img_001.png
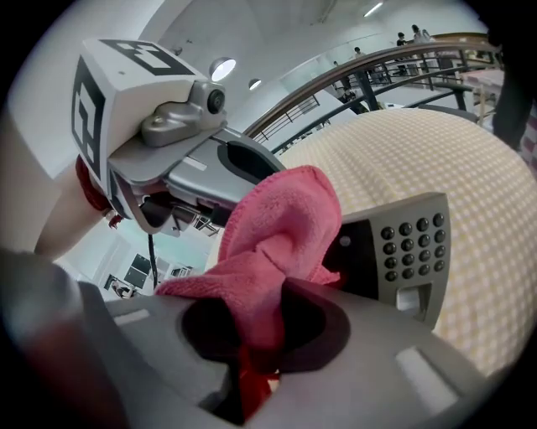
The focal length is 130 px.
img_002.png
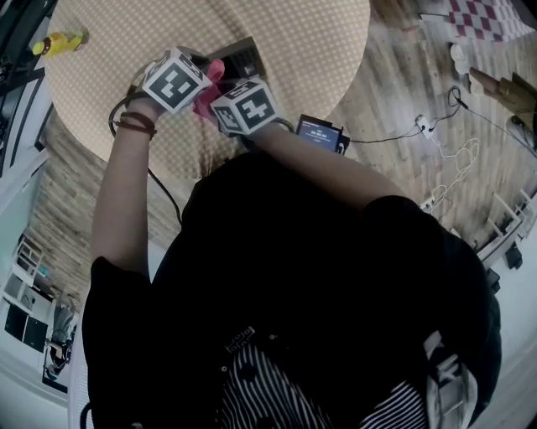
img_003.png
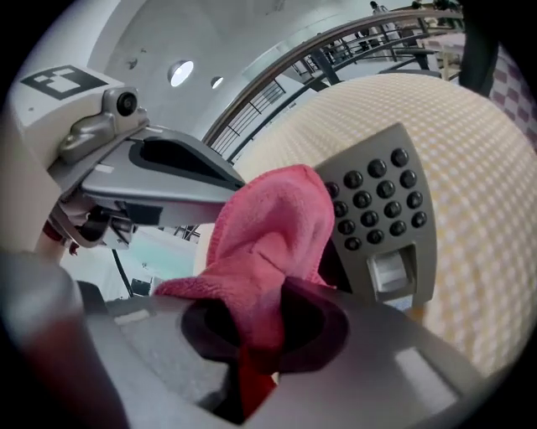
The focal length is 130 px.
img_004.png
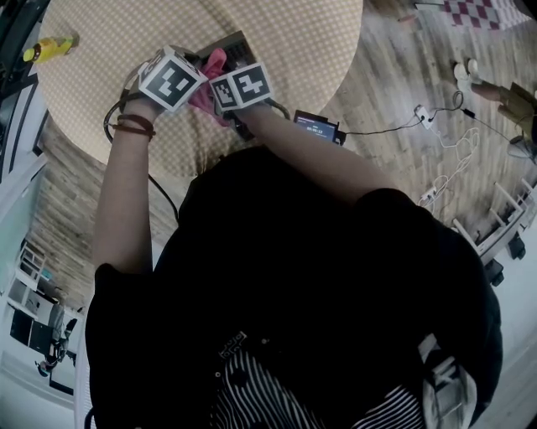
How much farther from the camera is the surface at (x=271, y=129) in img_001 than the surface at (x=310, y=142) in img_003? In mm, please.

5803 mm

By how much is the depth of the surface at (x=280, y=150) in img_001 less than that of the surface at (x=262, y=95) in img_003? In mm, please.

4196 mm

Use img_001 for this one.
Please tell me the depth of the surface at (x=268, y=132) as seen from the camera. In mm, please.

6203 mm

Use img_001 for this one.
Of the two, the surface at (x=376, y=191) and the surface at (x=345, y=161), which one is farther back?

the surface at (x=345, y=161)

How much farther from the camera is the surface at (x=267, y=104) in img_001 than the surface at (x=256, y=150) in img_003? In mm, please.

4574 mm

